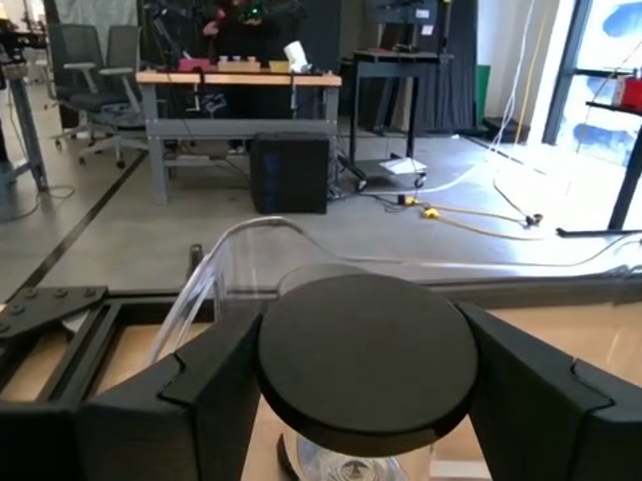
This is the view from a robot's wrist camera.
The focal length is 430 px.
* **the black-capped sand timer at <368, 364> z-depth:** 3 inches.
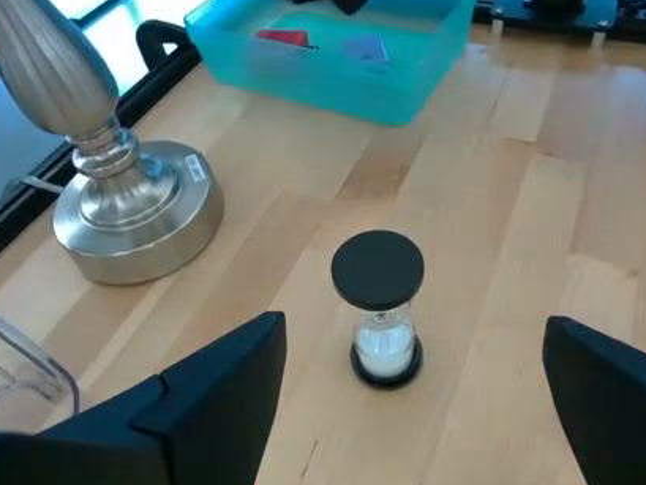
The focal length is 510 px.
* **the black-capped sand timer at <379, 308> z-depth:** 10 inches.
